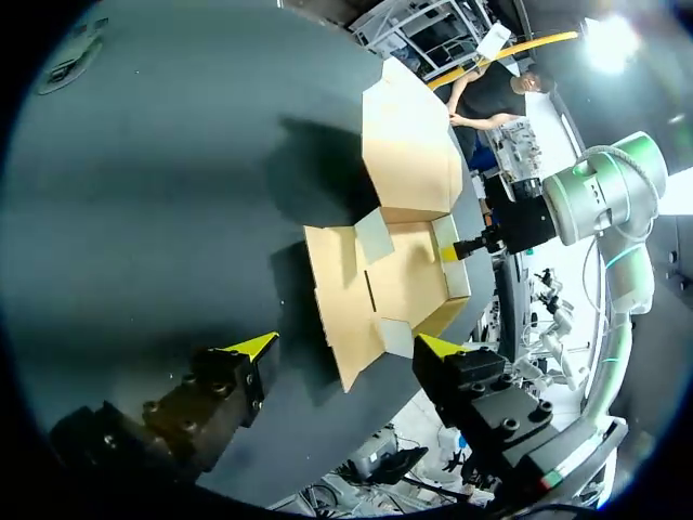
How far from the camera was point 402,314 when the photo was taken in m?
0.258

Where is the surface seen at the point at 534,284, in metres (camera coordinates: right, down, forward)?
(3.396, 0.547, 3.137)

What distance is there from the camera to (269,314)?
155 mm

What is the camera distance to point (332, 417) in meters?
0.171

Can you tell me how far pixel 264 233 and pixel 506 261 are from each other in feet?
4.322

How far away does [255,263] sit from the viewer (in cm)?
15.5

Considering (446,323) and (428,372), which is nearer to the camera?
(428,372)

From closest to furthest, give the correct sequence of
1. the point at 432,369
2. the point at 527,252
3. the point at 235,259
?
the point at 432,369, the point at 235,259, the point at 527,252

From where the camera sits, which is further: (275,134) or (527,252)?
(527,252)

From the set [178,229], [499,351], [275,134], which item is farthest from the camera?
[499,351]

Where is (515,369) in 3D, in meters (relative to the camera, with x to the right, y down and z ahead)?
(1.387, 0.957, 1.334)

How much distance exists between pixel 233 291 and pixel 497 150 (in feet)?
15.559

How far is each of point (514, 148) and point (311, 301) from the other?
5.158 meters

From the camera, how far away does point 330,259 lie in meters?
0.194

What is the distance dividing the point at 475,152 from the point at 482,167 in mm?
319

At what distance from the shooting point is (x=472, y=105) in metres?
1.118

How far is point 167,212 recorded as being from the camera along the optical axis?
115 mm

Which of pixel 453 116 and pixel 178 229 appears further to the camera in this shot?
pixel 453 116

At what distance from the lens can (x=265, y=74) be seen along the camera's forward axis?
18.5 centimetres

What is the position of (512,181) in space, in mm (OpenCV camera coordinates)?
(3077, -1367, 3320)

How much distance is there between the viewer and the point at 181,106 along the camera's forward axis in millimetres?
122

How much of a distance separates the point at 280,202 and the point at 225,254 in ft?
0.210

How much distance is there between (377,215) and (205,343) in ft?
0.575
